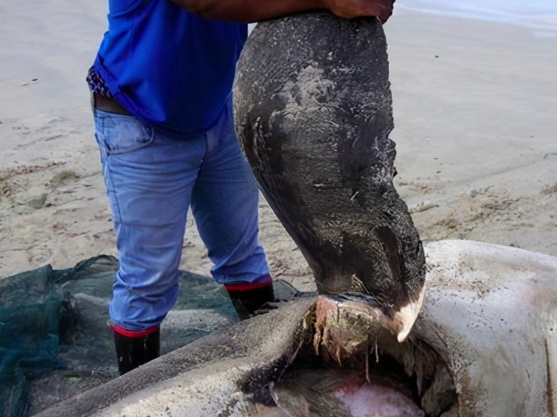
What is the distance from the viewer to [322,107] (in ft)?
5.63

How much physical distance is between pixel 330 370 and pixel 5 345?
167cm

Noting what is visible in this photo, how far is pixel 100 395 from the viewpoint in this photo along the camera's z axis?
2112 mm

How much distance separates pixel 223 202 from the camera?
2885 millimetres

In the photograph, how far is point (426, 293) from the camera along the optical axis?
2.41 metres

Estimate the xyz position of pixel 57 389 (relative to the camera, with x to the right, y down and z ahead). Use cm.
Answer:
(-85, 70, 303)

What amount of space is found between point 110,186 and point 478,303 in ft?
4.09

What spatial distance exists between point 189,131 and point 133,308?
633mm

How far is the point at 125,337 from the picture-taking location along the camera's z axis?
267 centimetres

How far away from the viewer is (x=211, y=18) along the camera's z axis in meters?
1.94

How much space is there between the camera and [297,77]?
1728 millimetres

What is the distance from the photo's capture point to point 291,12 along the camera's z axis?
178 centimetres

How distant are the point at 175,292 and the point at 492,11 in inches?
416

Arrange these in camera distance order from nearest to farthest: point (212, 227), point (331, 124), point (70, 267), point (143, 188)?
point (331, 124), point (143, 188), point (212, 227), point (70, 267)

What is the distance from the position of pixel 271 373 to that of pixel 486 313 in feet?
2.46

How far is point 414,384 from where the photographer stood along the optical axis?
220 cm

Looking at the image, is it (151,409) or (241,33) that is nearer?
(151,409)

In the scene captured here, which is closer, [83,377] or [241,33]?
[241,33]

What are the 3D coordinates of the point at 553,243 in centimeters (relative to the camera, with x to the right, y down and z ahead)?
(151, 19, 414)

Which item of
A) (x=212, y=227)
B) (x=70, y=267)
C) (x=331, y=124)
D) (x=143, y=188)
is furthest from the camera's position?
(x=70, y=267)

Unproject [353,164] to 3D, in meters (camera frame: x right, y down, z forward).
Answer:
(0.17, -0.10, 1.75)

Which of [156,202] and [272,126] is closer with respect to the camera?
[272,126]

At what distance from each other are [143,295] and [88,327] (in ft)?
3.15
